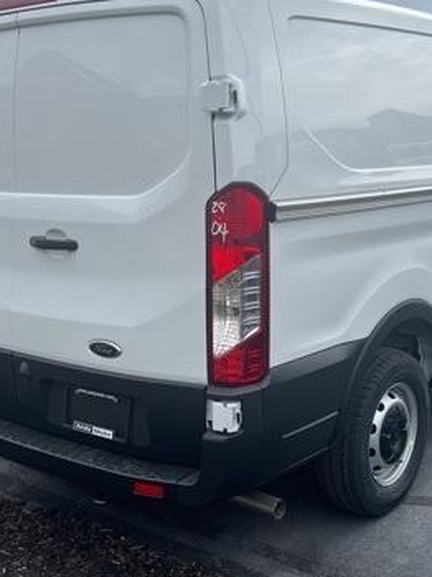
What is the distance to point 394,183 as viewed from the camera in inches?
142

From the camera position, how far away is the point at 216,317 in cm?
287

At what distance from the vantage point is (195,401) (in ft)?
9.62

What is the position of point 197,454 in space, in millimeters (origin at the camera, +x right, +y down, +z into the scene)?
(-67, 597, 2986)

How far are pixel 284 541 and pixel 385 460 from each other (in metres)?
0.62

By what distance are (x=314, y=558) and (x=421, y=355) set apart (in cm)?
123

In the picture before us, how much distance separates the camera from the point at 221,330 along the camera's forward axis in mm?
2873

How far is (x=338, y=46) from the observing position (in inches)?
131

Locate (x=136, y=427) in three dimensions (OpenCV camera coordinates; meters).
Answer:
(-0.30, 0.52, 3.10)

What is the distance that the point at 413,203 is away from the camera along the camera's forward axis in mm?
3767

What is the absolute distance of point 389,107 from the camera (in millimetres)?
3638

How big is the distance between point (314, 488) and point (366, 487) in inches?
17.9

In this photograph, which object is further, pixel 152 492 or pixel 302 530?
pixel 302 530

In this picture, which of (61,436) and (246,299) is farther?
(61,436)

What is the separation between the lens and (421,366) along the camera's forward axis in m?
4.04

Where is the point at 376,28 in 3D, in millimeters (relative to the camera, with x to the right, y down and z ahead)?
(701, -1129, 3624)

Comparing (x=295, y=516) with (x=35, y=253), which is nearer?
(x=35, y=253)

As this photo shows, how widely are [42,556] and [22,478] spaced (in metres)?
0.92

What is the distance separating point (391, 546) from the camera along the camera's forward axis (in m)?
3.64

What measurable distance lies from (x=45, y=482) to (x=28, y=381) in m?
1.22

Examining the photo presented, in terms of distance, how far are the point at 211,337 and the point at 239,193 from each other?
504 millimetres
